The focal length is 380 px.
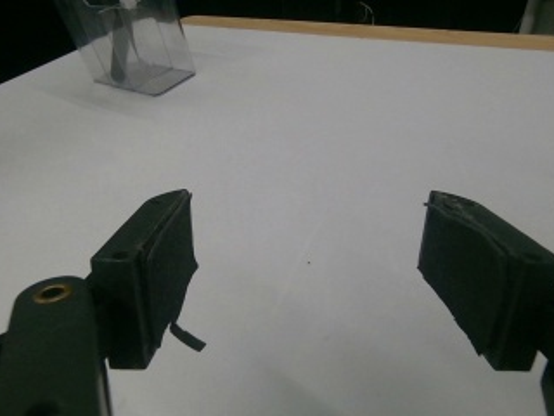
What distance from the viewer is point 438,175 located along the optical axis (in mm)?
225

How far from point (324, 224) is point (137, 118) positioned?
8.84 inches

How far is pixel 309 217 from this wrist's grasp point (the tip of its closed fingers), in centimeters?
10.5

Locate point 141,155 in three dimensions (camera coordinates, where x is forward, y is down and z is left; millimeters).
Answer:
(297, -42, 107)

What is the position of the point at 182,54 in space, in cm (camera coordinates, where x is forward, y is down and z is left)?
(38.7, -15.8, 9.7)

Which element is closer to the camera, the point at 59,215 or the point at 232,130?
the point at 59,215

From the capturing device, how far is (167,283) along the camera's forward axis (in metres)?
0.08

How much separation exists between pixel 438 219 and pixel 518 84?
0.26 meters

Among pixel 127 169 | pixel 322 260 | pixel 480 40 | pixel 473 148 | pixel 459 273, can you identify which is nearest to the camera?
pixel 459 273

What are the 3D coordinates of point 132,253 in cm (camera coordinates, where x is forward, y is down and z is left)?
(6.9, 0.8, 2.6)

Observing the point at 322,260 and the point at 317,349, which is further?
the point at 322,260

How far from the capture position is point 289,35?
1.468 feet

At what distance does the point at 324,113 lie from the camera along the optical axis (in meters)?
0.30

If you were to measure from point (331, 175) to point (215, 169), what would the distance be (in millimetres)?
83

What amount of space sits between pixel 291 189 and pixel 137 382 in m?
0.13

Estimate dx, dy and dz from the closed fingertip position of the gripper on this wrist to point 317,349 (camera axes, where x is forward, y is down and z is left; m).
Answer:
(0.046, 0.053, -0.008)

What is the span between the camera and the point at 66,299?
0.06 m

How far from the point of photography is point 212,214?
0.762 ft

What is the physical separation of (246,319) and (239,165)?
0.12 metres

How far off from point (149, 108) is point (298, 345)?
0.927 ft

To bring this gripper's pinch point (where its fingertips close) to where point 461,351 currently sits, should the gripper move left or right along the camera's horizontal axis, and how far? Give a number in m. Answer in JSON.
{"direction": "right", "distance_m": 0.064}

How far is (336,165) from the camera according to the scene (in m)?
0.25

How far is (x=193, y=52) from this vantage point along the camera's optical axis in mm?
452

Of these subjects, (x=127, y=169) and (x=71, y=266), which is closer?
(x=71, y=266)

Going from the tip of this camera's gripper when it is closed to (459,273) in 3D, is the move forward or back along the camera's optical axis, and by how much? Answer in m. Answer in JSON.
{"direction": "back", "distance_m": 0.029}

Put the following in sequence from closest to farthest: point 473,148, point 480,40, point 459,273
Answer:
point 459,273
point 473,148
point 480,40

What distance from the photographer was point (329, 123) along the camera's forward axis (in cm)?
28.8
